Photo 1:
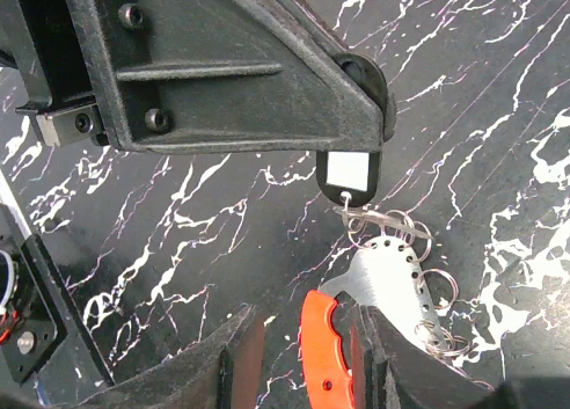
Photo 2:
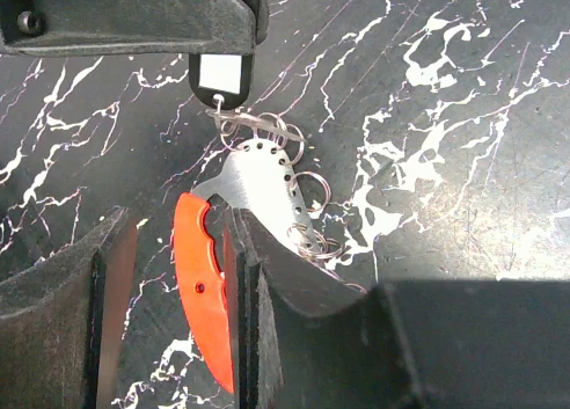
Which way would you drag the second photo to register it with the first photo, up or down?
down
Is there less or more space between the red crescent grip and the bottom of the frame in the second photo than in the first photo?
more
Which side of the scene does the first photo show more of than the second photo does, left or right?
left
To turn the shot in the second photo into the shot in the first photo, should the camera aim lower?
no
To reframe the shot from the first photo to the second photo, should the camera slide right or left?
right
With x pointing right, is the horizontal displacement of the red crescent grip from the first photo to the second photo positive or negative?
negative
